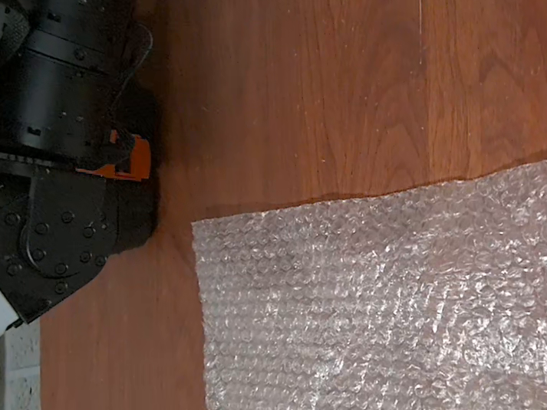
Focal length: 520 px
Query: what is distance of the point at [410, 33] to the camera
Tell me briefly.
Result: Estimated at 29.2 cm.
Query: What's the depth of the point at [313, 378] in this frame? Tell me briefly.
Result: Maybe 33.1 cm.
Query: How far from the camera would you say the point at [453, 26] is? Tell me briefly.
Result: 27.0 cm or so.
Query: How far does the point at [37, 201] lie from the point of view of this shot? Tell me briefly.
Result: Maybe 33.1 cm.
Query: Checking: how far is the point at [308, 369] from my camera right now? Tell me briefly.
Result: Approximately 33.5 cm.
